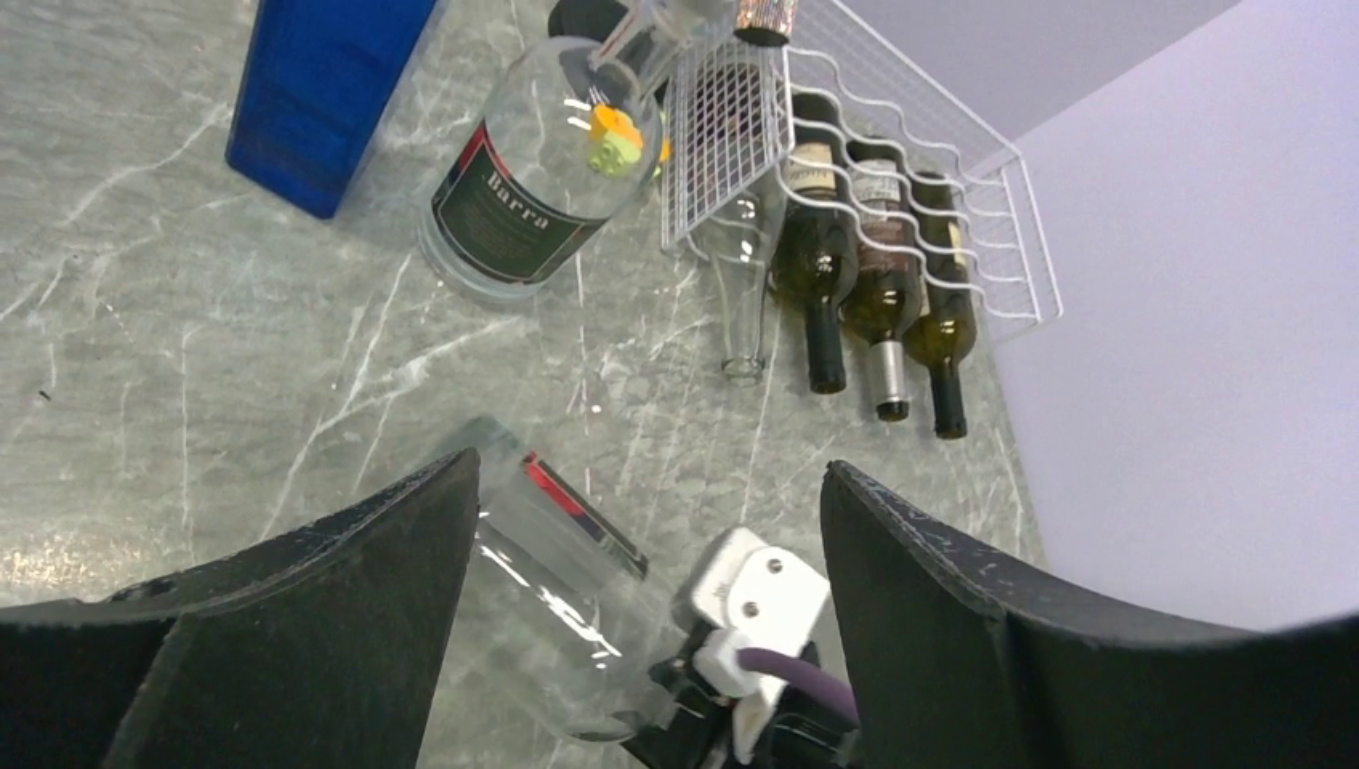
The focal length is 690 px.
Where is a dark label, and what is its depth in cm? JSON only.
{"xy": [512, 236], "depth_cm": 37.7}
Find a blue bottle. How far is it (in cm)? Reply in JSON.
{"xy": [332, 47], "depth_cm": 30.0}
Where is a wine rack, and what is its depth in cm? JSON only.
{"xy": [737, 80], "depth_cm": 53.1}
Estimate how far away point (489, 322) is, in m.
0.442
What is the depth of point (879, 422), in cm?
66.9
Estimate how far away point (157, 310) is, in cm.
33.1
